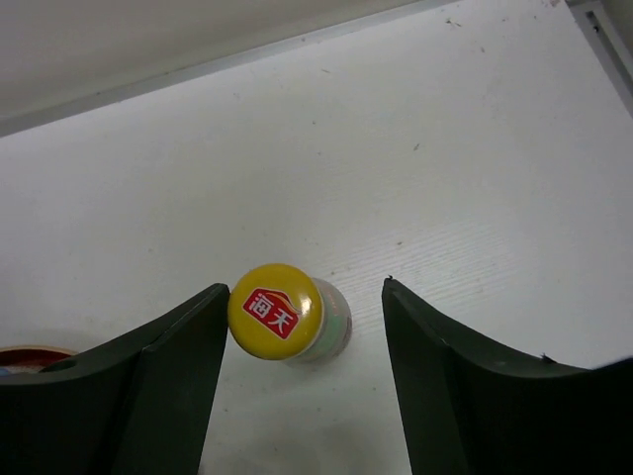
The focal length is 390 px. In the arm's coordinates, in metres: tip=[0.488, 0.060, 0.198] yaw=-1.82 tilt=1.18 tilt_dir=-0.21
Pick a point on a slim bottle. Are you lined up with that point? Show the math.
Slim bottle: at (276, 313)
Going straight down, the gripper lands at: (305, 291)
Gap right in the image ≈ -0.008 m
Gap up in the image ≈ -0.010 m
Image right, in the arm's axes = (cos(yaw), sin(yaw)) = (cos(-1.82), sin(-1.82)) = (-0.247, -0.969)
Image up, in the arm's axes = (-sin(yaw), cos(yaw)) = (0.969, -0.247)
Move = gap right × image right + gap up × image up = -0.008 × (-0.247, -0.969) + (-0.010) × (0.969, -0.247) = (-0.008, 0.010) m
New position = tip + move = (0.488, 0.060) + (-0.008, 0.010) = (0.480, 0.070) m
Length of the move = √((-0.008)² + 0.010²) = 0.013 m
Lined up (within 0.02 m)? 0.013 < 0.02, so yes
